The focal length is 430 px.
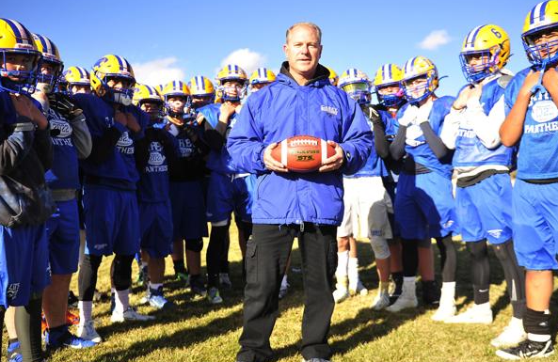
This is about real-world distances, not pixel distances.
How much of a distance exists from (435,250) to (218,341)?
810cm

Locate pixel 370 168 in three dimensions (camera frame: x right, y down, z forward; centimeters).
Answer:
(138, -18, 645)

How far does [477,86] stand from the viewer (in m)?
4.91

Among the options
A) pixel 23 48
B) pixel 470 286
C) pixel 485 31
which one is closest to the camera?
pixel 23 48

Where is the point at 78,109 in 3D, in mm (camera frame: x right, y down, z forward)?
(-2022, -722, 4430)

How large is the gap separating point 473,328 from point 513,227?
162 centimetres

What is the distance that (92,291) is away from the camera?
4878mm

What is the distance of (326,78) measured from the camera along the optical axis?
3970mm

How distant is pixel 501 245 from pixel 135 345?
4.13 metres

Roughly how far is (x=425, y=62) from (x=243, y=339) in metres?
4.23

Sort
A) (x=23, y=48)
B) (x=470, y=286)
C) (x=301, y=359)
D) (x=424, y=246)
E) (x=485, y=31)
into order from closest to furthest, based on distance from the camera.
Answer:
(x=23, y=48)
(x=301, y=359)
(x=485, y=31)
(x=424, y=246)
(x=470, y=286)

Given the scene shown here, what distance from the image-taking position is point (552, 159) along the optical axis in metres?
3.50

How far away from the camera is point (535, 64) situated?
3.66m

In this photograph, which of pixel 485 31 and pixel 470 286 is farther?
pixel 470 286

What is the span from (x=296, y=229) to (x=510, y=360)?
237 centimetres

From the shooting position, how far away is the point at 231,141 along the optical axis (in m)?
3.85

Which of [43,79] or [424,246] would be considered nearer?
[43,79]

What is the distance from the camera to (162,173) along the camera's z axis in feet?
19.8

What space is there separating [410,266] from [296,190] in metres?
3.02

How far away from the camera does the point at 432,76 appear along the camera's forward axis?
5745 mm

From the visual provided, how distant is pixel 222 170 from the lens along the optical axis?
6590 millimetres

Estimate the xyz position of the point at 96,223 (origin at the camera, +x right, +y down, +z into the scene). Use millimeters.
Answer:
(-2061, 480, 4936)

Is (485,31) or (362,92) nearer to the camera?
(485,31)
